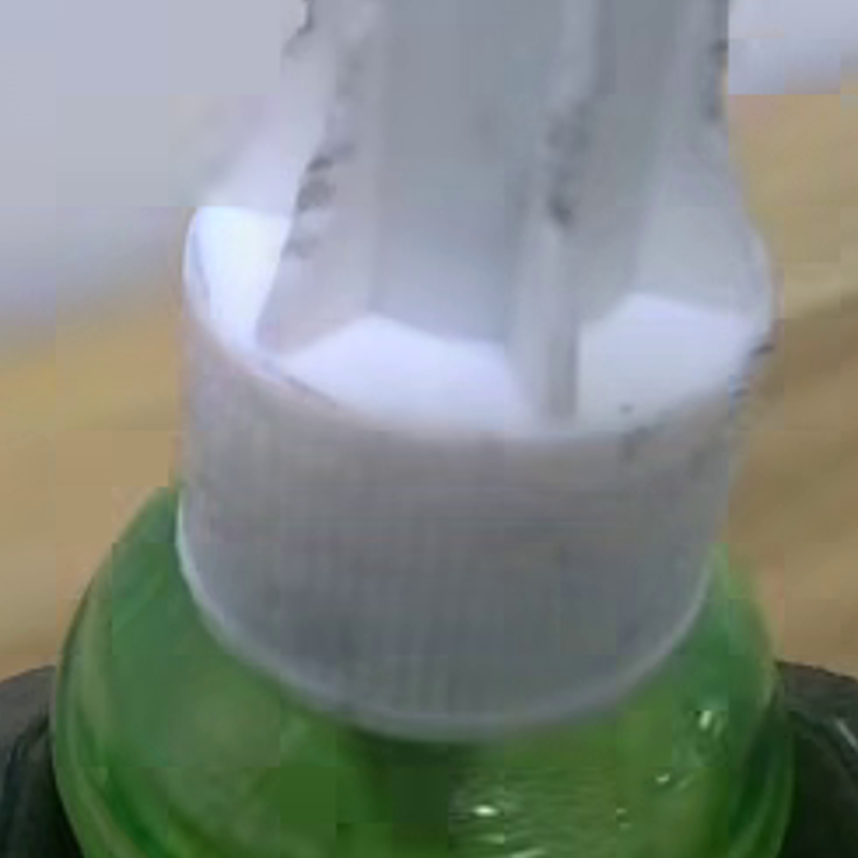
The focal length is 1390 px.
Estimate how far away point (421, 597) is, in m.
0.057
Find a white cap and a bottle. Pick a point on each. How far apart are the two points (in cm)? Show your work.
White cap: at (478, 281), depth ≈ 5.4 cm
Bottle: at (425, 765), depth ≈ 6.2 cm
Difference across the image ≈ 2.0 cm
Depth difference = 6.2 - 5.4 = 0.8 cm
Total distance = sqrt(difference across the image^2 + depth difference^2) = sqrt(2.0^2 + 0.8^2) = 2.2 cm
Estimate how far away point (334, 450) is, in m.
0.055
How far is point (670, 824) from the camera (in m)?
0.068
